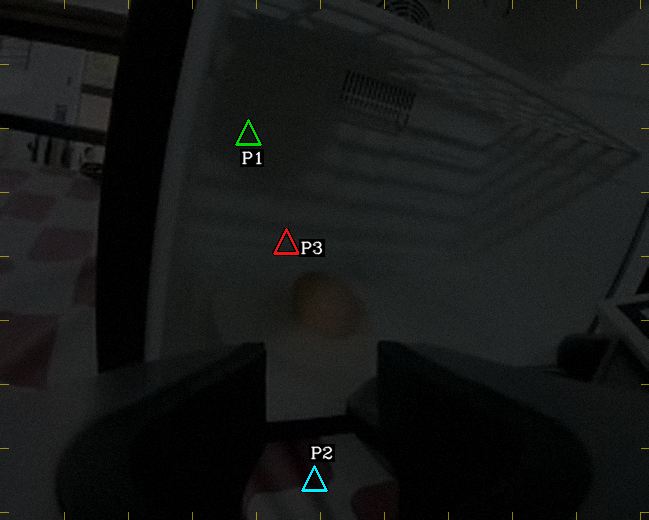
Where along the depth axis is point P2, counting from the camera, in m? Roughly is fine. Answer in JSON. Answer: {"estimate_m": 0.22}
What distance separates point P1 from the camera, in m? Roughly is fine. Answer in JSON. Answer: {"estimate_m": 0.31}
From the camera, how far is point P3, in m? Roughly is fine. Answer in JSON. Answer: {"estimate_m": 0.38}
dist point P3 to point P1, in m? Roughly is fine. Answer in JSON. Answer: {"estimate_m": 0.12}
